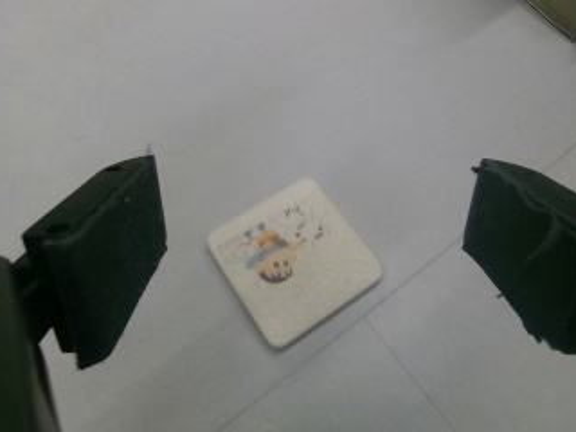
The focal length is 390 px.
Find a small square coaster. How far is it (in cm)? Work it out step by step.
Position in the image: (296, 261)
Edges: (255, 205), (332, 314)
Span in pixels = √((332 - 255)² + (314 - 205)²) = 133 px
True span ≈ 5.7 cm
Distance = focal length · true span / span in pixels = 390 · 5.7 / 133 = 16.7 cm
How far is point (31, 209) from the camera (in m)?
0.177
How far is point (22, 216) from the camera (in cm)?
17.5
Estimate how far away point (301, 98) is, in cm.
20.5
